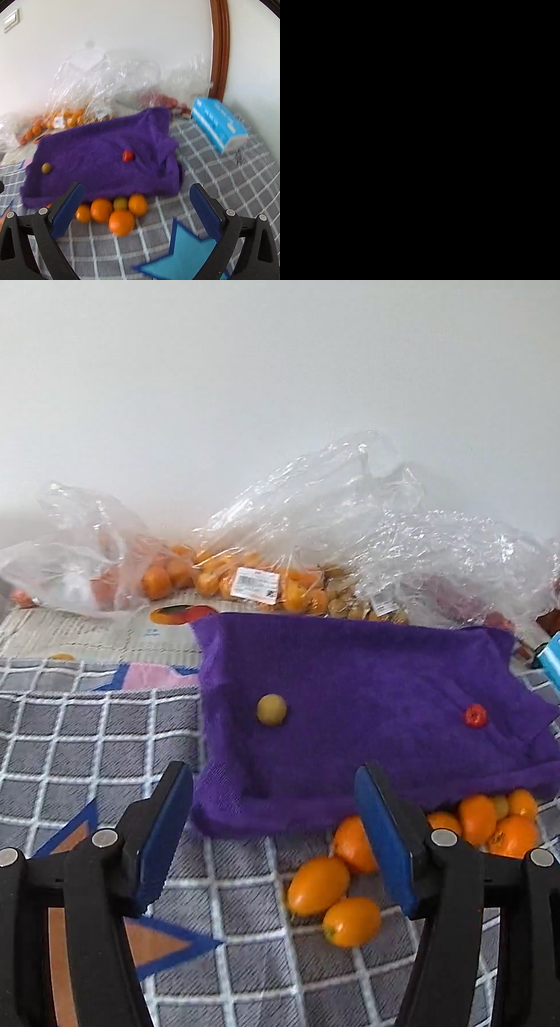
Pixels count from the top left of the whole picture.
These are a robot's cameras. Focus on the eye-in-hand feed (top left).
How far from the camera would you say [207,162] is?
257mm

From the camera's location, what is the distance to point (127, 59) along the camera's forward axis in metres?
0.398

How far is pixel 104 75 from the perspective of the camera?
32.5 cm

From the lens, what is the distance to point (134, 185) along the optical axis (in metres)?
0.209

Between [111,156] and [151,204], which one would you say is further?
[111,156]

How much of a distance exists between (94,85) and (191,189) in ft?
1.241

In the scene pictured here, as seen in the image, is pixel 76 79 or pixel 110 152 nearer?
pixel 110 152

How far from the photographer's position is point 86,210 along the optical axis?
18.9cm

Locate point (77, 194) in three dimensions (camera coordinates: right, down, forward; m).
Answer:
(-0.047, 0.041, 0.086)

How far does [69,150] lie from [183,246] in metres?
0.334

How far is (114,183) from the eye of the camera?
0.809ft

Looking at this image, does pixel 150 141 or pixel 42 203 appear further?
pixel 150 141

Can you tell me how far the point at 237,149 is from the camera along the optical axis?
0.280 meters

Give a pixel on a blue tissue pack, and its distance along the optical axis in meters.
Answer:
(219, 123), 0.262 meters

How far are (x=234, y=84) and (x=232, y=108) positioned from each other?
0.358 feet

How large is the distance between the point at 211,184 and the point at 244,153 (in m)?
0.150

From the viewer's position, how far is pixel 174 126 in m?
0.348

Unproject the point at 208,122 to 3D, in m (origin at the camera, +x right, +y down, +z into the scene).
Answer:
(0.169, -0.046, 0.298)
